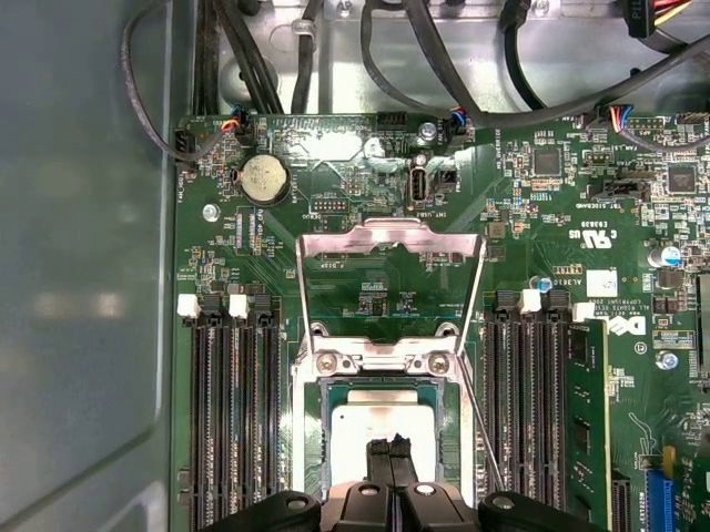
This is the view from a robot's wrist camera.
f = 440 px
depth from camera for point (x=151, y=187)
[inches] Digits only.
7.0

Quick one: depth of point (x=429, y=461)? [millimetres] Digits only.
176

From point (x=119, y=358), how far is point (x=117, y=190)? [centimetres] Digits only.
5.9

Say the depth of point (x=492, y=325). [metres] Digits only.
0.184

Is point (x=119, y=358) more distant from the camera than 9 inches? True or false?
False.

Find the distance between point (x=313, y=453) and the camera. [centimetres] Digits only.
18.4

